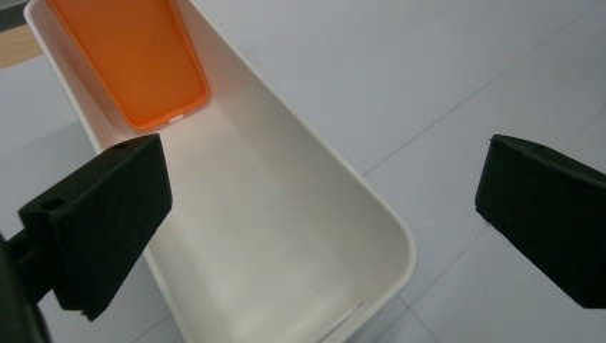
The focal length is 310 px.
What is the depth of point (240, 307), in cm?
20.0
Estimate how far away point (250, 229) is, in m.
0.23
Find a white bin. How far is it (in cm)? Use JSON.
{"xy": [280, 253], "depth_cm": 21.9}
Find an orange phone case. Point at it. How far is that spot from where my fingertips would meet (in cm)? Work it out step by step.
Where the fingertips would meet: pixel (316, 158), depth ≈ 10.8 cm
Orange phone case: pixel (129, 35), depth ≈ 23.2 cm
Forward = object depth − fingertip depth = 23.2 − 10.8 = 12.4 cm
Right of the fingertips ≈ -13.6 cm
Down from the fingertips ≈ -9.9 cm
Distance = √(forward² + right² + down²) = √(12.4² + (-13.6)² + (-9.9)²) = 20.9 cm
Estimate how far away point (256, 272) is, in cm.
21.2
